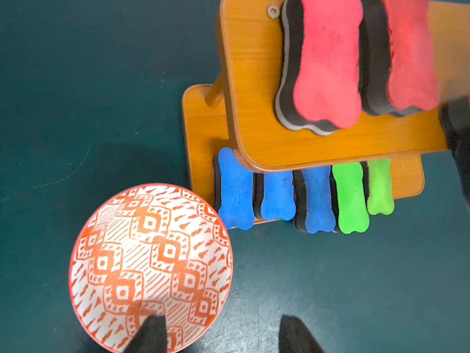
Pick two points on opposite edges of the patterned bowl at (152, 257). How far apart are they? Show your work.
True span ≈ 11.4 cm
Edge pixels: (70, 267), (232, 270)
Span in the image = √((232 − 70)² + (270 − 267)²) = 162 px
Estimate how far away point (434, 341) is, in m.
0.339
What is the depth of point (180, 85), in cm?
27.9
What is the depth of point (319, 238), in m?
0.307
